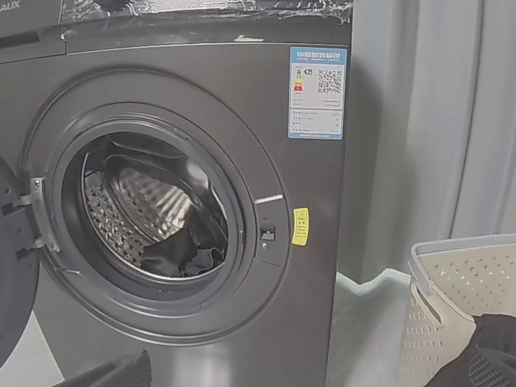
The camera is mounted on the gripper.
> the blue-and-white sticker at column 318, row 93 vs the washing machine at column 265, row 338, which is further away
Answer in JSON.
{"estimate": "washing machine"}
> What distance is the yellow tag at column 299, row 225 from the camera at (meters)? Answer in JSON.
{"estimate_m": 0.46}
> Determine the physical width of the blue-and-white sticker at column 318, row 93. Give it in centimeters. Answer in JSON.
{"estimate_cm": 7}
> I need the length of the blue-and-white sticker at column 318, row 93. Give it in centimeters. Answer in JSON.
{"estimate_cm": 11}
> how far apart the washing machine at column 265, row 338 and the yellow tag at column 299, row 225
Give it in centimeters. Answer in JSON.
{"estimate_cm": 22}
